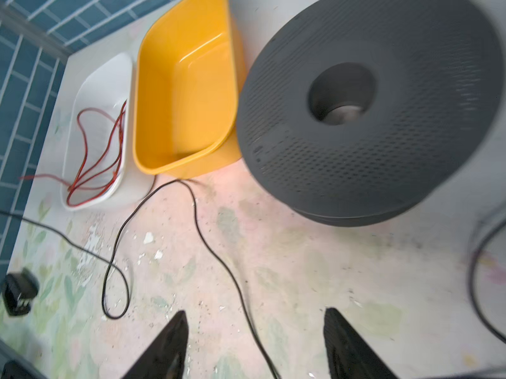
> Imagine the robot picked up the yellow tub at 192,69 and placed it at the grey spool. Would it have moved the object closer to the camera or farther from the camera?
Closer.
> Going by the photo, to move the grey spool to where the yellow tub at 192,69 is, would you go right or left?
Left.
